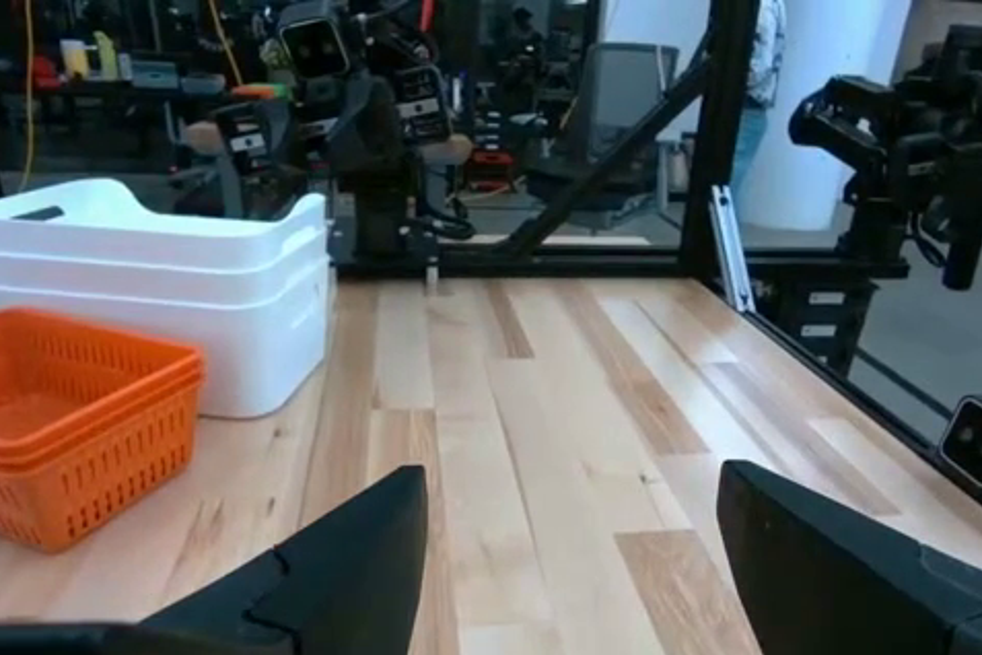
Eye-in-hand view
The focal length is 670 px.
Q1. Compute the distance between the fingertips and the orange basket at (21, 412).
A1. ~44.2 cm

